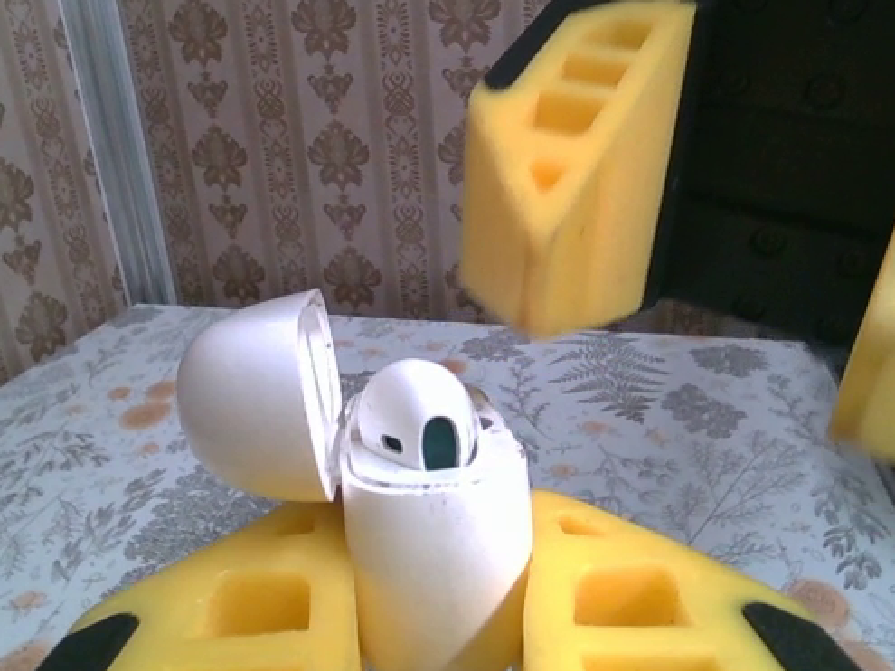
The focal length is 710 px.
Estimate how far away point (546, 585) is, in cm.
6.7
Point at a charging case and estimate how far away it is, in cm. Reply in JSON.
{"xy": [438, 552], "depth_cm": 6.7}
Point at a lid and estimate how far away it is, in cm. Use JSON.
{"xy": [254, 389], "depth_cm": 6.9}
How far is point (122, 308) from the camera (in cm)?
82.8
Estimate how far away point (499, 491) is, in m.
0.069
